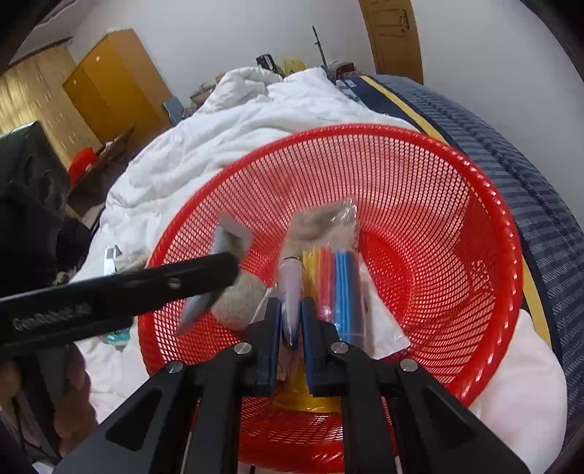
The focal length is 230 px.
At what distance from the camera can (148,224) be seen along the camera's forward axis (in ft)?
1.416

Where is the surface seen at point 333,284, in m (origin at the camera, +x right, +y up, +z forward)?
(0.032, -0.029, 0.162)

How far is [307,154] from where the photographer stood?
0.901ft

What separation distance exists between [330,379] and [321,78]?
38.21 inches

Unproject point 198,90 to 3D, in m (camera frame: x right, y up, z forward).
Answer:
(-0.896, 1.496, 1.663)

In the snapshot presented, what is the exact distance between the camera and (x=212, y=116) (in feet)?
1.901

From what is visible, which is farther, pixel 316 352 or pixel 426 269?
pixel 426 269

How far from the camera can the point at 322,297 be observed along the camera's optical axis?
15.6 cm

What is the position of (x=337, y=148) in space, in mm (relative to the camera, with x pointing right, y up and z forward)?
(59, 122, 261)

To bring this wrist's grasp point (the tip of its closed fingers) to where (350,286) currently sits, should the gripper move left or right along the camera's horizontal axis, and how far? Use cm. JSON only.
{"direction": "right", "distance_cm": 4.2}

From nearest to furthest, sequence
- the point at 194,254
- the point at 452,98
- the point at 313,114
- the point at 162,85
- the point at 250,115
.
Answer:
the point at 194,254 → the point at 313,114 → the point at 250,115 → the point at 452,98 → the point at 162,85

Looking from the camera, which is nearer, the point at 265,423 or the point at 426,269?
the point at 265,423

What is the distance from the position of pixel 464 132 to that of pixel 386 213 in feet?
1.971

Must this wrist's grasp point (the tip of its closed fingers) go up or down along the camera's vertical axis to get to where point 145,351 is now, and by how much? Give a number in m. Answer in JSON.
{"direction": "down", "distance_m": 0.050}

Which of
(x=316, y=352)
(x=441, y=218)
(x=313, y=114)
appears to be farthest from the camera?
(x=313, y=114)

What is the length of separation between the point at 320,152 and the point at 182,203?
9.08 inches

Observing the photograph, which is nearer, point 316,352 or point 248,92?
point 316,352

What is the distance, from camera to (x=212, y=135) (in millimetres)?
564

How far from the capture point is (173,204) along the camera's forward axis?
16.31 inches

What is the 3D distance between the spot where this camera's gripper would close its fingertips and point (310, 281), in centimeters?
4.3

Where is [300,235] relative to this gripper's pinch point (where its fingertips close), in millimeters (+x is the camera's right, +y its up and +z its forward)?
(11, 48, 148)

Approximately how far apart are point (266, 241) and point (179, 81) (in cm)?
259.5

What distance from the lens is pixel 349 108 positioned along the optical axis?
1.778 ft

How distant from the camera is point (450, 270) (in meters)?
0.180

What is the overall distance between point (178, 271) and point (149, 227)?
43.3 centimetres

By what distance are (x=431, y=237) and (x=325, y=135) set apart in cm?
17.7
